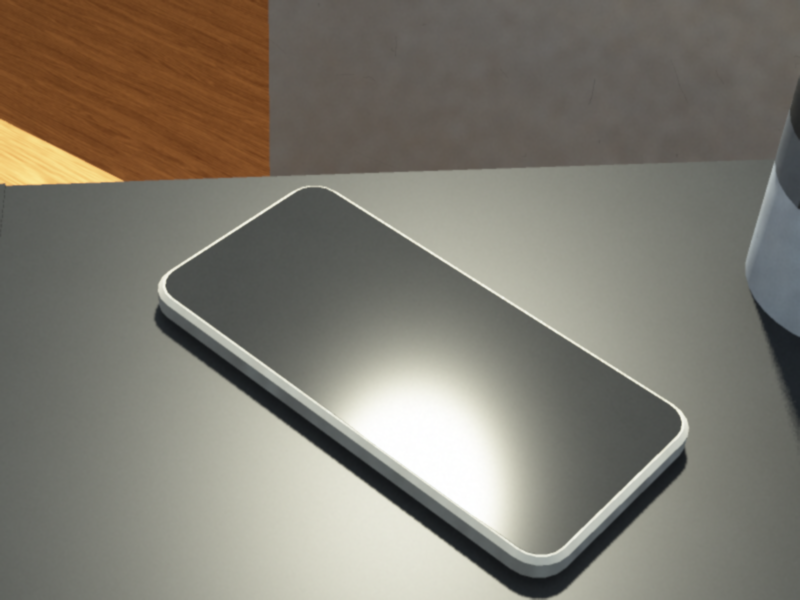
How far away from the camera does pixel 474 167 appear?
1286 mm

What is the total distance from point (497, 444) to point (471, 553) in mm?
31

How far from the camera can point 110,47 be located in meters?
2.368

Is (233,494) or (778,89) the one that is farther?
(778,89)

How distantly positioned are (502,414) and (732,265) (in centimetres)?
10.3

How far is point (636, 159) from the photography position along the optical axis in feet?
3.874

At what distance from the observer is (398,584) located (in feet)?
1.197

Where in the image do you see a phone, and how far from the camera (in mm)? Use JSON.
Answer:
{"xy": [428, 376], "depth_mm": 404}

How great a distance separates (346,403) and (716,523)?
0.328ft

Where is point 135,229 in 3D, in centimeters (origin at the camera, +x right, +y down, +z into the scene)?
(-7.9, -2.1, 45.2)

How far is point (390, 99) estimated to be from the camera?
1.296 meters

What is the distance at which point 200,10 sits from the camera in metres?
2.455

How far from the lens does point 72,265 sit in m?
0.439

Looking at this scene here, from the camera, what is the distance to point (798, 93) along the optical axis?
0.405m

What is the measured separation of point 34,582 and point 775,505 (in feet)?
0.615

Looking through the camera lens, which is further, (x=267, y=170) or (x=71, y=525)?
(x=267, y=170)

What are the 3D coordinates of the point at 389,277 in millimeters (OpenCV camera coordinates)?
(-3, -6, 431)
